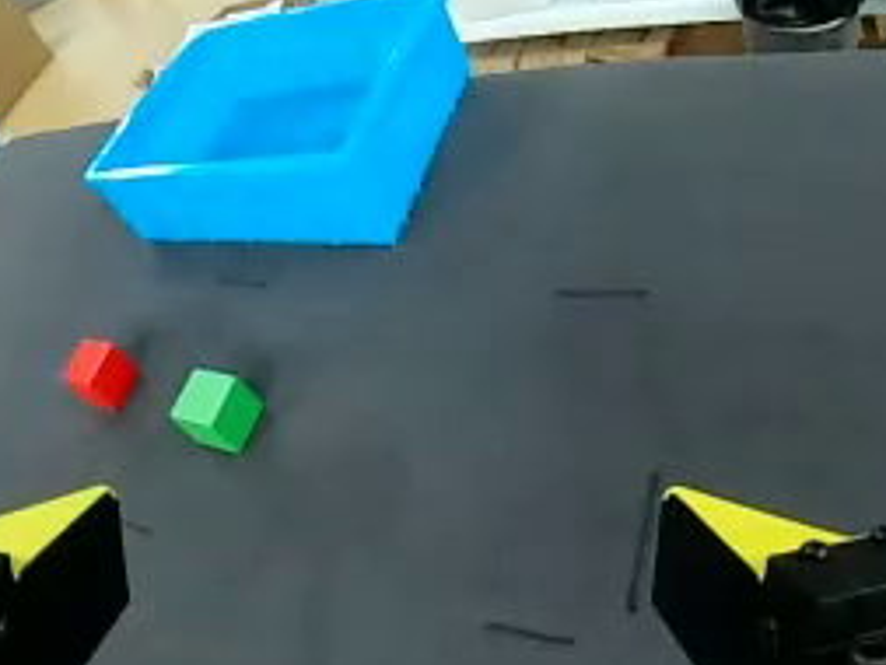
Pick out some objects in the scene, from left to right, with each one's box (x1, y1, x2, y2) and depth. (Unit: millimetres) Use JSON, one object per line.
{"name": "red cube", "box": [67, 340, 140, 413], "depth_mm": 404}
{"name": "green cube", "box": [172, 368, 263, 455], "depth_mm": 346}

